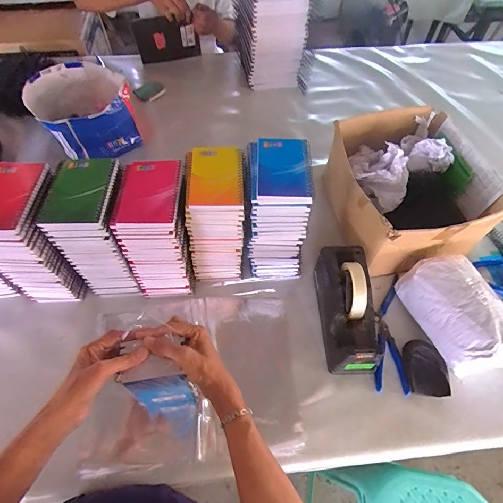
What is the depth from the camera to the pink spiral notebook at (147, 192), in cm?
51.1
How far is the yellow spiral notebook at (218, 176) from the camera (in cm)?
53.4
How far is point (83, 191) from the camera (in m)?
0.488
